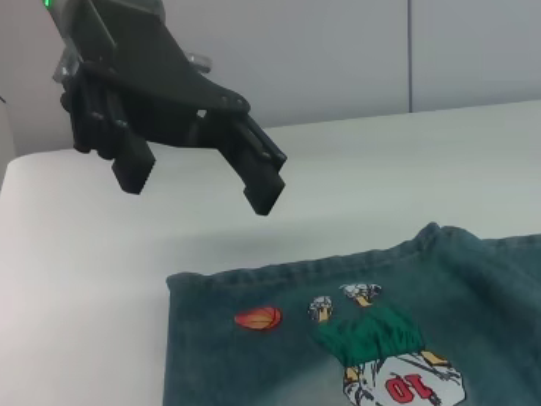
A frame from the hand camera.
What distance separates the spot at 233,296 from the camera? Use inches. 21.2 in
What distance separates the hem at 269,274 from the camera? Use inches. 22.1 in
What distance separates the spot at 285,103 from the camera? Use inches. 34.5 in
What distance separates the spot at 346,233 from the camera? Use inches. 24.5 in
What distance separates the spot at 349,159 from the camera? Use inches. 30.6 in
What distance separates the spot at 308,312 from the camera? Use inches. 20.3 in
